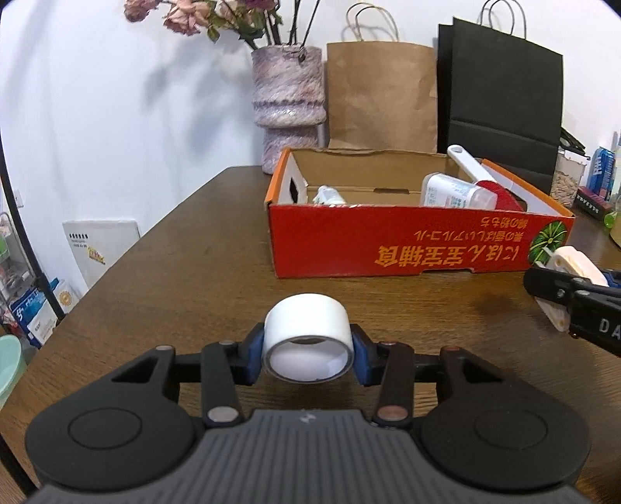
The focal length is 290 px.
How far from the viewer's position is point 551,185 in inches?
16.41

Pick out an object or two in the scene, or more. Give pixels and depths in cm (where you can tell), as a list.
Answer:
- red cardboard box (388, 244): 23.2 cm
- wooden table (175, 264): 27.8 cm
- white tape roll (309, 341)
- mint-green bin (10, 361)

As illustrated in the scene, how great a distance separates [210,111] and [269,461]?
0.673 m

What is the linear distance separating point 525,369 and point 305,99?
1.538 feet

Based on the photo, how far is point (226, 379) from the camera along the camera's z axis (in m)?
0.075

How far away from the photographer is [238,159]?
620mm

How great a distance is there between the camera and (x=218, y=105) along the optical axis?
55.5 centimetres

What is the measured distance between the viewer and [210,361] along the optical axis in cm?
8.6

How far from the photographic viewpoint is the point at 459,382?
7.0cm

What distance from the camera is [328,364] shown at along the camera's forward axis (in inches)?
5.31

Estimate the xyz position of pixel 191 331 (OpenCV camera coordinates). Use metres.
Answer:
(-0.088, 0.055, 0.200)

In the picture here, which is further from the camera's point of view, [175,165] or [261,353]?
[175,165]

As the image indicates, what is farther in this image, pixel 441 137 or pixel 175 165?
pixel 175 165

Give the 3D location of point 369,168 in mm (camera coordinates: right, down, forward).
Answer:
(92, -138, 419)

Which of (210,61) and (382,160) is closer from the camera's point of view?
(382,160)

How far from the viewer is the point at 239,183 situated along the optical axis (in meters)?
0.487

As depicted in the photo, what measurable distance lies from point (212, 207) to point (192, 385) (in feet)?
0.960

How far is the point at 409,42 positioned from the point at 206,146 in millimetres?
502
